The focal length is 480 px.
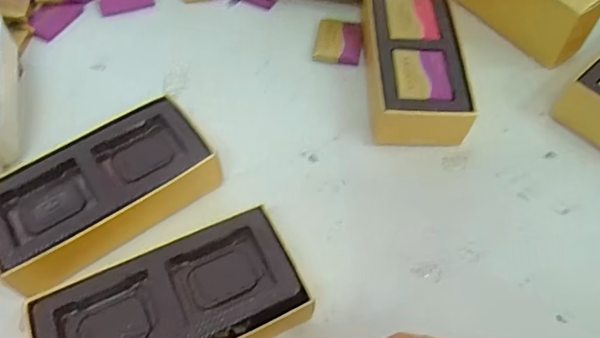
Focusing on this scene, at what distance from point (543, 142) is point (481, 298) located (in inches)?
4.45

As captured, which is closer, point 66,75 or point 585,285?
point 585,285

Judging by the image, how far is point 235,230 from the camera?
0.23 metres

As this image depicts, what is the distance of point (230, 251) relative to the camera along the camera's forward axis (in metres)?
0.22

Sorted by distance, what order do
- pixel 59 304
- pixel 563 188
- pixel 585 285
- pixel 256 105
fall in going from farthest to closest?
pixel 256 105
pixel 563 188
pixel 585 285
pixel 59 304

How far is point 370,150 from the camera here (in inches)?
11.60

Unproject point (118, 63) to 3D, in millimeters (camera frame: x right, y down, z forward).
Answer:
(-125, -73, 334)

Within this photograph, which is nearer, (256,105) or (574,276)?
(574,276)

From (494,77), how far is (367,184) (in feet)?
0.40

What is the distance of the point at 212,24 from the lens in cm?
35.7

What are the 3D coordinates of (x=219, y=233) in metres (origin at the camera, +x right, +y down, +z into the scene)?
(-0.038, 0.030, 0.228)

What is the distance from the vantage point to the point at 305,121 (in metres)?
0.31

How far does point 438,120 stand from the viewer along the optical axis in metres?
0.27

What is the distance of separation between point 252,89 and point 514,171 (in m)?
0.17

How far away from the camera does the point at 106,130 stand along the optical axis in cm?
26.3

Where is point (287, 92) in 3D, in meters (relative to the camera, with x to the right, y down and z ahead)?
(-0.008, -0.051, 0.322)

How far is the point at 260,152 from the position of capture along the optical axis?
0.969 ft

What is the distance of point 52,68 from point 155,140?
0.12m

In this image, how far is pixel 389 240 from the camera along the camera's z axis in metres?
0.26

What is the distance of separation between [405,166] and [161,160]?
0.14 meters

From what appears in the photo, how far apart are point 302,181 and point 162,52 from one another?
0.14 metres

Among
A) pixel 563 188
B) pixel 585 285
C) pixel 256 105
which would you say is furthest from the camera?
pixel 256 105

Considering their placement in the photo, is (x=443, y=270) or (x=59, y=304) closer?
(x=59, y=304)
